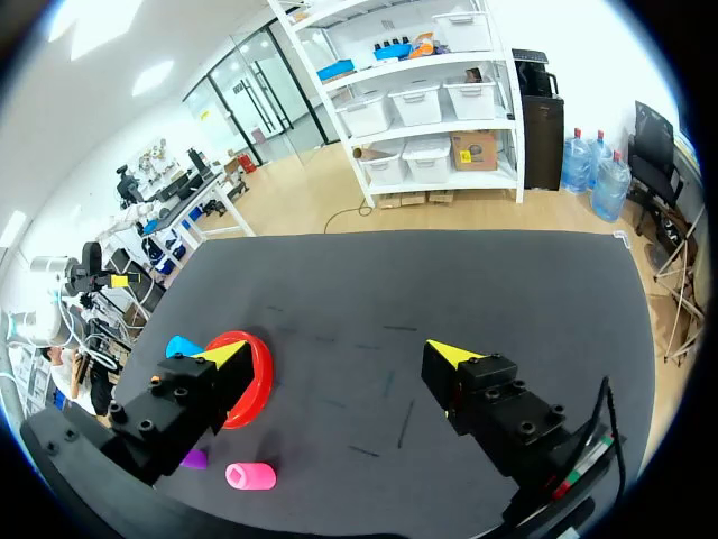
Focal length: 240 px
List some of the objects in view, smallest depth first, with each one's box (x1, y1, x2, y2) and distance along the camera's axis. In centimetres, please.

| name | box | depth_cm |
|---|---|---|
| blue plastic object | [166, 335, 204, 358] | 24.7 |
| red plastic ring | [206, 330, 273, 429] | 26.7 |
| white plastic storage bin | [444, 77, 496, 120] | 88.7 |
| white plastic storage bin | [388, 80, 442, 126] | 101.9 |
| blue plastic object | [317, 60, 355, 81] | 103.2 |
| white metal shelf | [349, 106, 515, 146] | 104.2 |
| white plastic storage bin | [337, 91, 390, 137] | 118.9 |
| white metal shelf | [369, 158, 517, 195] | 119.2 |
| cardboard box | [451, 130, 497, 171] | 119.5 |
| white plastic storage bin | [403, 136, 451, 183] | 125.7 |
| cardboard box | [429, 190, 454, 203] | 144.9 |
| white plastic storage bin | [360, 139, 408, 186] | 145.0 |
| cardboard box | [401, 191, 426, 207] | 154.8 |

